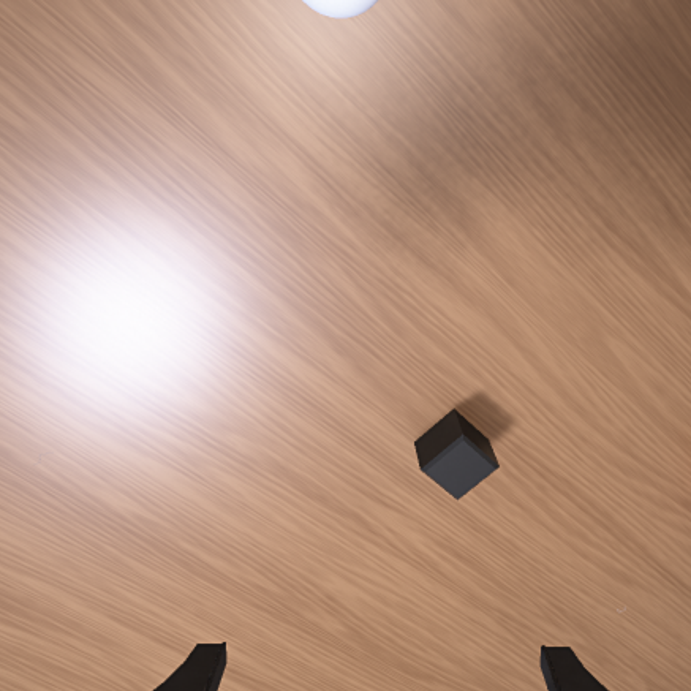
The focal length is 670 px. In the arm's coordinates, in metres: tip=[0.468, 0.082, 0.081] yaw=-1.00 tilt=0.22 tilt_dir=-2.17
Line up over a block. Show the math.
Block: at (456, 454)
Where the gripper would land: (355, 385)
Error right in the image ≈ 0.035 m
Error up in the image ≈ -0.019 m
Image right, in the arm's axes = (cos(yaw), sin(yaw)) = (cos(-1.00), sin(-1.00)) = (0.540, -0.841)
Image up, in the arm's axes = (-sin(yaw), cos(yaw)) = (0.841, 0.540)
Move = error right * image right + error up * image up = 0.035 * (0.540, -0.841) + (-0.019) * (0.841, 0.540) = (0.003, -0.040) m
Target = tip + move = (0.468, 0.082) + (0.003, -0.040) = (0.471, 0.042) m
Distance to move = sqrt(0.003^2 + (-0.040)^2) = 0.040 m
Lined up to begin with (within 0.02 m)? 0.040 >= 0.02, so no
